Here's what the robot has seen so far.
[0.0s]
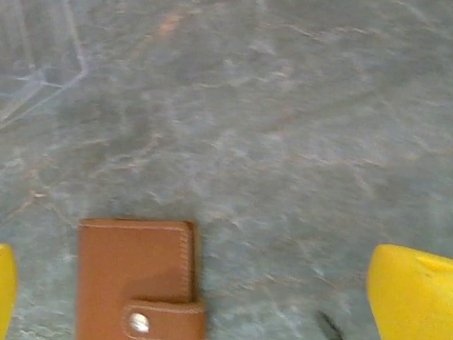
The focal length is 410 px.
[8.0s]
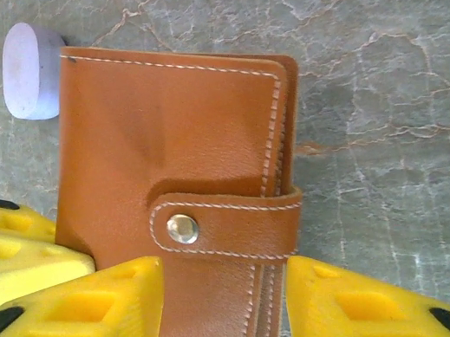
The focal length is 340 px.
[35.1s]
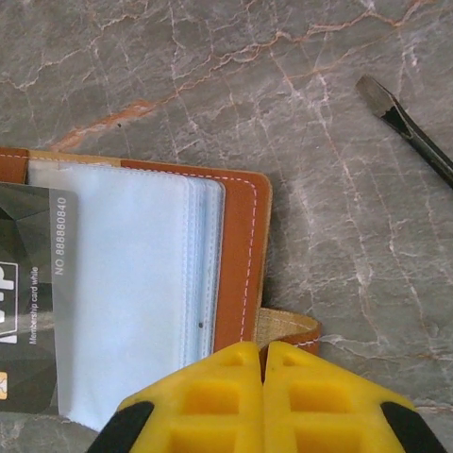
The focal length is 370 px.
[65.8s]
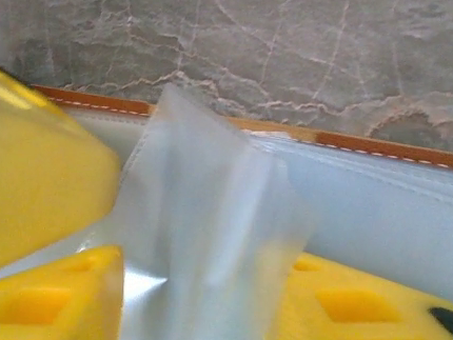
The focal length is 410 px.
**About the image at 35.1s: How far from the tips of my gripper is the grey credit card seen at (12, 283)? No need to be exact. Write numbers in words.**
ten centimetres

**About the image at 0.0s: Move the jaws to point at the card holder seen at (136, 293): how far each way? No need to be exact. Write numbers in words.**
three centimetres left and twelve centimetres down

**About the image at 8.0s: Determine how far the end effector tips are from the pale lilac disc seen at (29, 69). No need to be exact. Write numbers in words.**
eighteen centimetres

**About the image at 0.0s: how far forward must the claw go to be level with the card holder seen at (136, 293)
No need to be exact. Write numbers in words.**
nine centimetres

